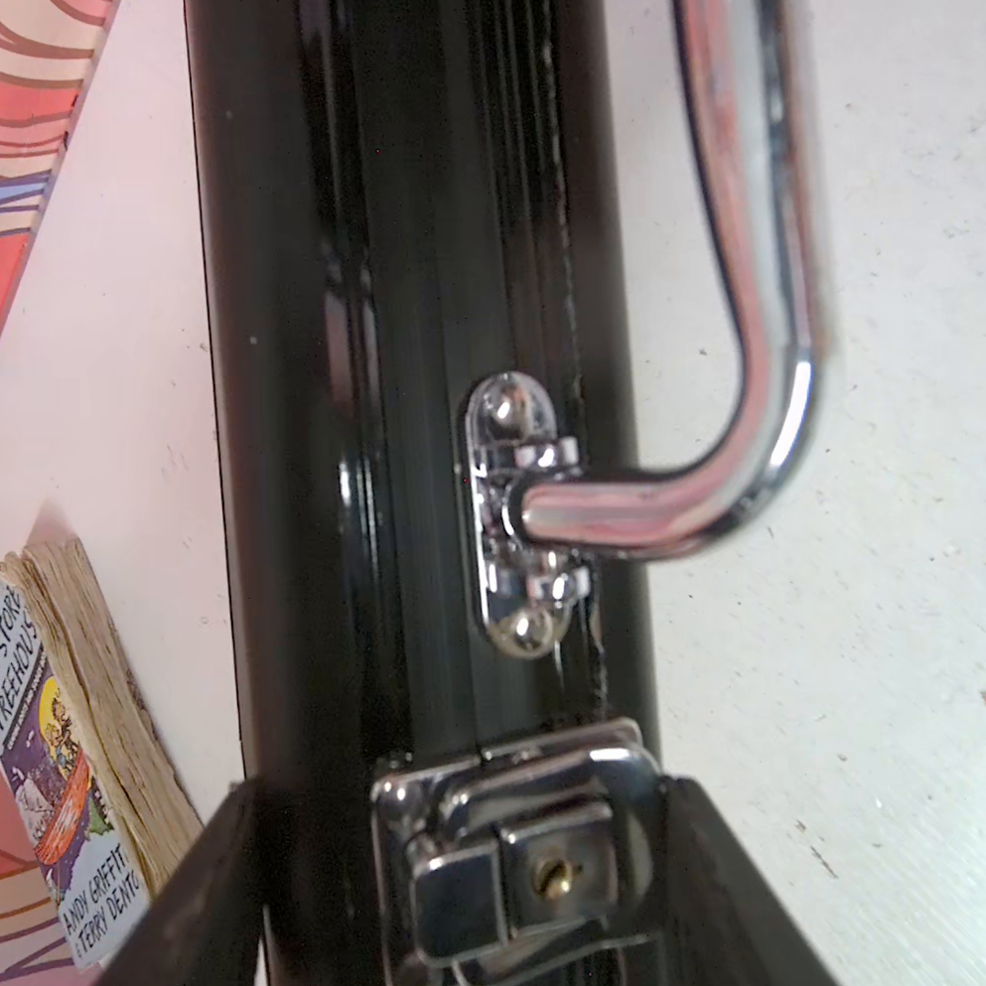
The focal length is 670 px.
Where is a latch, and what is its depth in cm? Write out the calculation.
Location: (517, 833)
Opposite edges: (379, 893), (662, 835)
Size in pixels = √((662 - 379)² + (893 - 835)²) = 289 px
Actual size ≈ 3.5 cm
Depth = focal length · actual size / size in pixels = 670 · 3.5 / 289 = 8.1 cm
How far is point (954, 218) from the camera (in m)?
0.188
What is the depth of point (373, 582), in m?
0.080
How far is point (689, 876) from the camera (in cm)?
7.5
